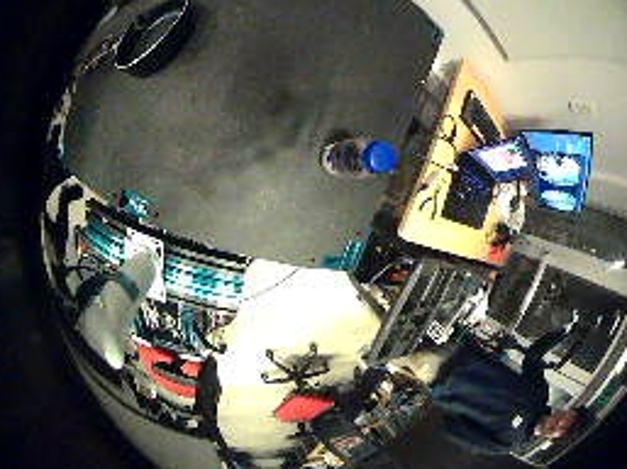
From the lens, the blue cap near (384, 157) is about 0.202 m away.
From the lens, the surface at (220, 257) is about 0.528 m away.
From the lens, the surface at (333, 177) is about 0.396 m away.
